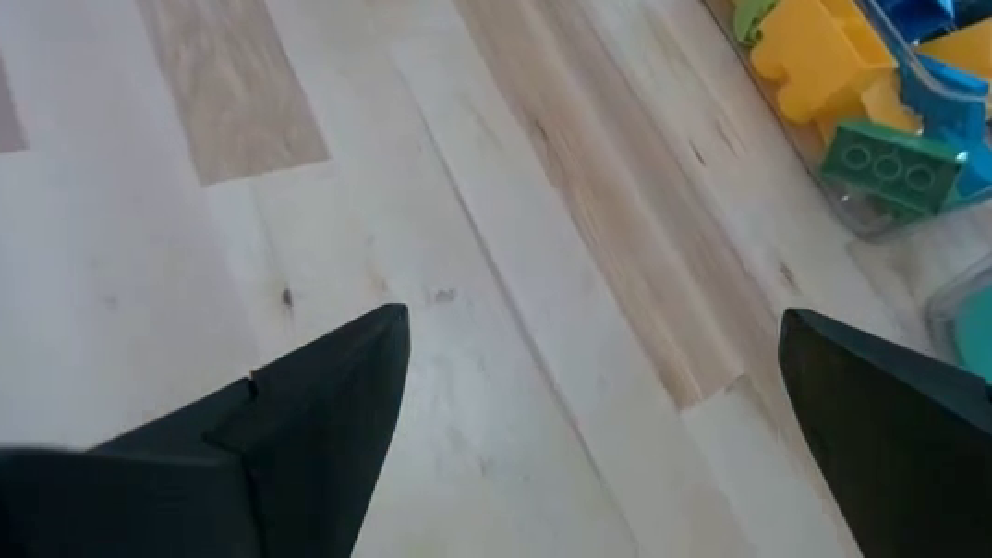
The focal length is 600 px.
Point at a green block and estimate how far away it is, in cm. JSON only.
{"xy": [896, 163], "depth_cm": 31.5}
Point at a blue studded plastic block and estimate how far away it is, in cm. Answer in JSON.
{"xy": [954, 115], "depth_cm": 33.4}
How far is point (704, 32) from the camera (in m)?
0.377
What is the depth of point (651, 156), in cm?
30.5
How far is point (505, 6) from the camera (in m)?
0.314
